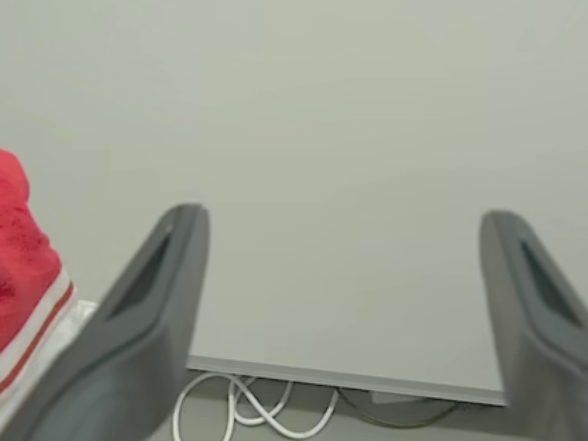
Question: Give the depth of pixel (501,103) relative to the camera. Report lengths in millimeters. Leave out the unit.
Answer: 654

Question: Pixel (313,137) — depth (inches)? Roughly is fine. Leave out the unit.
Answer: 28

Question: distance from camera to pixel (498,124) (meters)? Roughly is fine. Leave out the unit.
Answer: 0.66

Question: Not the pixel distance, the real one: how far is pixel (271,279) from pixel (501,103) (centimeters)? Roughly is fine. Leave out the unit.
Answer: 32

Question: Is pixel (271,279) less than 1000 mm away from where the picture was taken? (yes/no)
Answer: Yes.

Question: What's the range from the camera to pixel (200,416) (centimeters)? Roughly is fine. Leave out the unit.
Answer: 88

